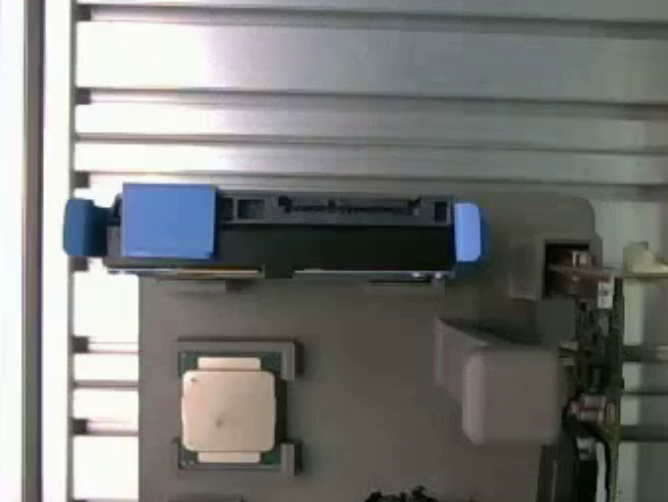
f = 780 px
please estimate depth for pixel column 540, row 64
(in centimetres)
About 37.9 cm.
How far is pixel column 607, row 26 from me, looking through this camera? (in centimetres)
About 37.8 cm.
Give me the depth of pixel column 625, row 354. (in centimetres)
About 36.5 cm.
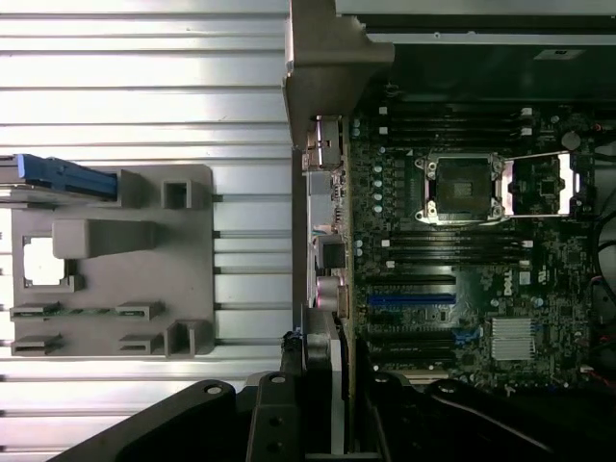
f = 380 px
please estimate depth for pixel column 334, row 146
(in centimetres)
About 12.5 cm.
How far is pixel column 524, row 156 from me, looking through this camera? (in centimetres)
About 36.7 cm.
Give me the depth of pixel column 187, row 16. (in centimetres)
About 41.1 cm.
